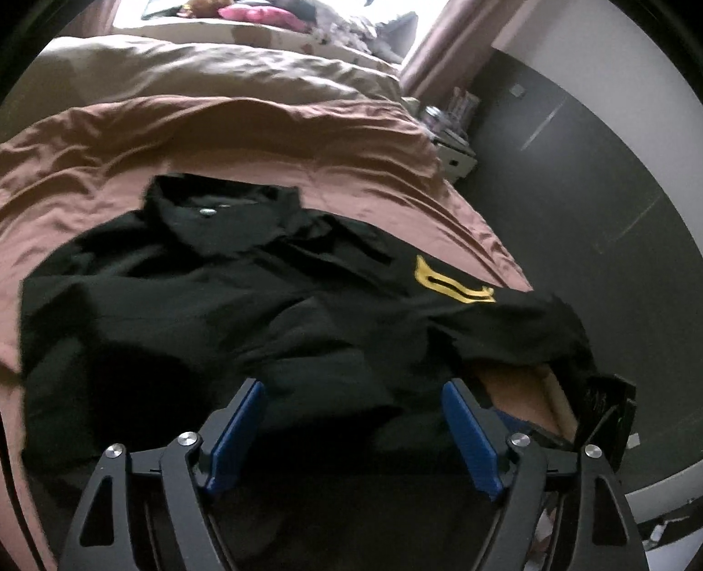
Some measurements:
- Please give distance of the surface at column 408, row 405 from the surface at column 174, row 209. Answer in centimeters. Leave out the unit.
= 37.5
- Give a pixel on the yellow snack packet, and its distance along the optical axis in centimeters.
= not in view
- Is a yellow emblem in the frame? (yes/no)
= yes
